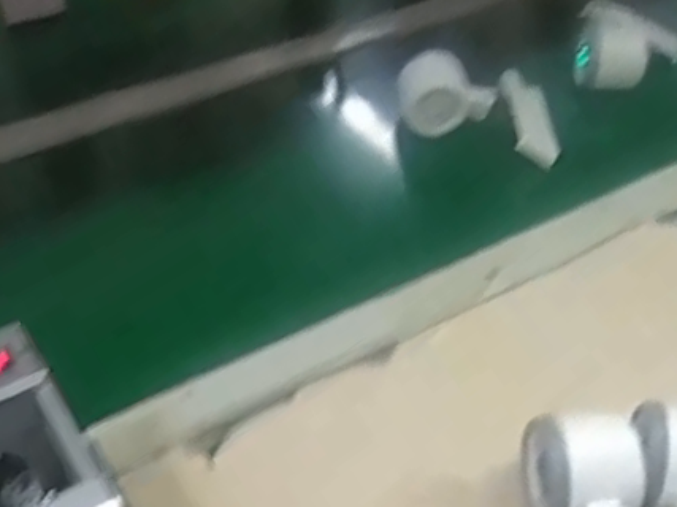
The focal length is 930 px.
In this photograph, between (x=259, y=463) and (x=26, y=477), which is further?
(x=259, y=463)

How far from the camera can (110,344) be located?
1.383 m

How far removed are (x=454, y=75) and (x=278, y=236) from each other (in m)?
0.825

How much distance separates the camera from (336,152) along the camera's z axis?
5.208 ft

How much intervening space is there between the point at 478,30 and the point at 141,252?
595mm

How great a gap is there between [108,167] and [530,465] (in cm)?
87.4

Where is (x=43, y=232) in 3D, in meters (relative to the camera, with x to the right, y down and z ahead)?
(-0.416, -0.030, 1.299)

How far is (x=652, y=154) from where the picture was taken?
3.361ft

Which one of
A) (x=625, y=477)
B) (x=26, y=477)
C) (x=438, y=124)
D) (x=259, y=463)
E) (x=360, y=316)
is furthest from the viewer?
(x=438, y=124)

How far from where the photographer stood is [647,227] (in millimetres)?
723

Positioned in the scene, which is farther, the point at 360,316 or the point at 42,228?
the point at 42,228

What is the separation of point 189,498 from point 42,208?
0.845m

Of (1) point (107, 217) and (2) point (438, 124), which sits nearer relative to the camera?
(2) point (438, 124)

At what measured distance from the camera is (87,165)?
1.252 m

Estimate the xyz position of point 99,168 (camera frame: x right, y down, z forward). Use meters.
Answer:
(-0.329, -0.117, 1.266)

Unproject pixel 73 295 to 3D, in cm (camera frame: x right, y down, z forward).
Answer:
(-39.0, 6.2, 135.5)

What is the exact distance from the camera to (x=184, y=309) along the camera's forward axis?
1.416m

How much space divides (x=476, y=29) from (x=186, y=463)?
997 millimetres

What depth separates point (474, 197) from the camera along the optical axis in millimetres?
1103

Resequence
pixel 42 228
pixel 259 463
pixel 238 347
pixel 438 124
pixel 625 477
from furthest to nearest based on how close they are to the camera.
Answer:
pixel 238 347, pixel 42 228, pixel 438 124, pixel 259 463, pixel 625 477

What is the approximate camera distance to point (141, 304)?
1.373 m

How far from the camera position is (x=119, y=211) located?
51.78 inches

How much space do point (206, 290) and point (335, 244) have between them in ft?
0.818
